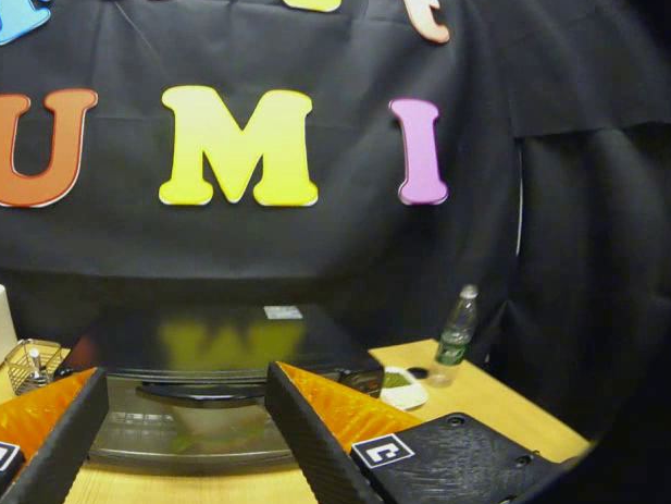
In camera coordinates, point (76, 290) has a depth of 55.7 cm.
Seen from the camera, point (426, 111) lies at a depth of 82.5 cm.
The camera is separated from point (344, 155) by 77.9 cm.
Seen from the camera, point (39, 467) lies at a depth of 4.8 cm.
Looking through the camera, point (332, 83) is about 77.2 cm away.
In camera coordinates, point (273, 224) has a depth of 71.3 cm.
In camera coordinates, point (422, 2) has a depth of 79.9 cm.
